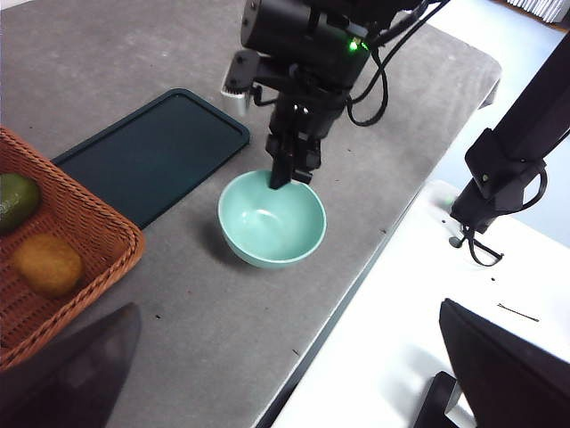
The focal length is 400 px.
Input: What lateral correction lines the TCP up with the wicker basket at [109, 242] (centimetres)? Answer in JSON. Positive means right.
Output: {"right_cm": -20.5}
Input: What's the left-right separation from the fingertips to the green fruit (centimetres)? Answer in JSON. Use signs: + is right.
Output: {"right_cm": -30.2}
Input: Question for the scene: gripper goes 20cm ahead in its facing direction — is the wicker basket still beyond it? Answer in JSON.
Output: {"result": true}
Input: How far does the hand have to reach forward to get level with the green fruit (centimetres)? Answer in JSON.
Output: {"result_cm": 32.4}
